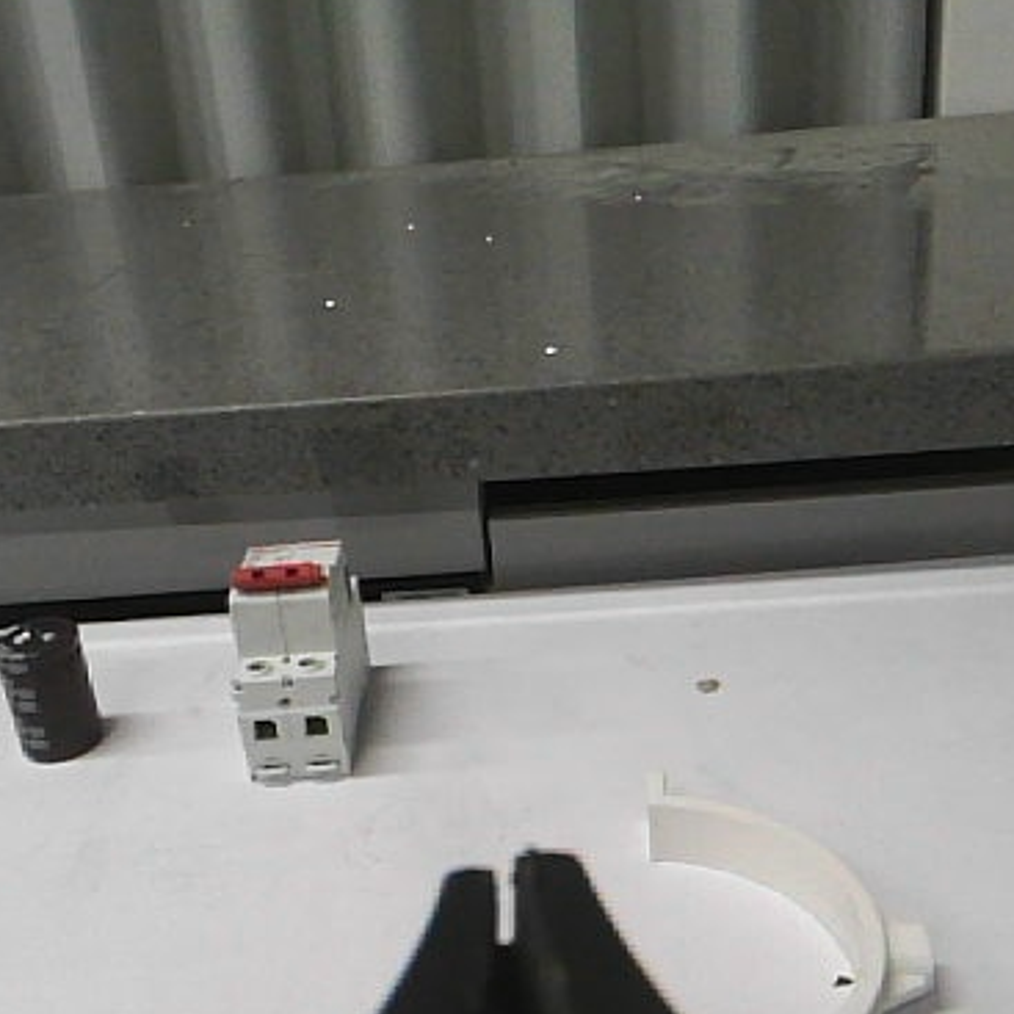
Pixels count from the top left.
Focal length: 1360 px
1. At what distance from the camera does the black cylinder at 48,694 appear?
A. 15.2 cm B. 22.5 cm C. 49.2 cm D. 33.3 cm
C
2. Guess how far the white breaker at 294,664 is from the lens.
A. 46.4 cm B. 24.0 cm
A
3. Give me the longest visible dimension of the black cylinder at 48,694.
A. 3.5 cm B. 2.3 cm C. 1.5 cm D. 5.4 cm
D
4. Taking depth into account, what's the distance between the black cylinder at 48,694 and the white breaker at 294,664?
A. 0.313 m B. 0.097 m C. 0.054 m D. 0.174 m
B
